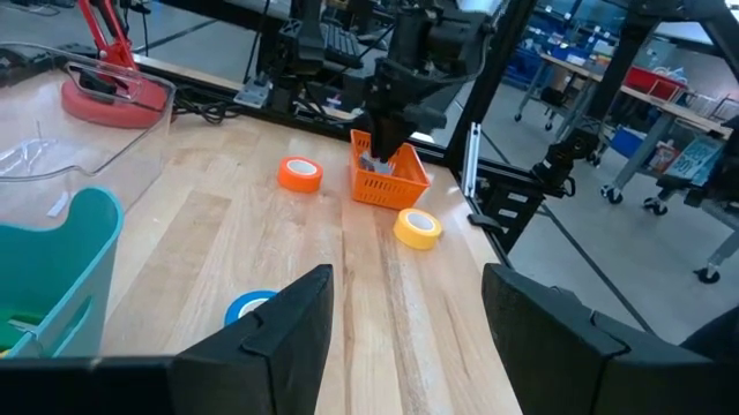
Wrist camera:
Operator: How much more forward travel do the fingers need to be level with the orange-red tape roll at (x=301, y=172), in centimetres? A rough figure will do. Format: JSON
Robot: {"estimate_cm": 41}
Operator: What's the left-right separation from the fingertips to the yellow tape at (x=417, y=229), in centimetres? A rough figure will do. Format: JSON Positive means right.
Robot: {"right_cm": 5}
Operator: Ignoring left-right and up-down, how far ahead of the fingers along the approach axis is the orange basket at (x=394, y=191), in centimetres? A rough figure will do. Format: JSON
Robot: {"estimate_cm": 42}
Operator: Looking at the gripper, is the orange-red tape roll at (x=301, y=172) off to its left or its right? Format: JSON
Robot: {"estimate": "left"}
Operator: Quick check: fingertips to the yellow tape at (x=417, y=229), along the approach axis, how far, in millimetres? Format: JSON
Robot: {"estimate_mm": 348}
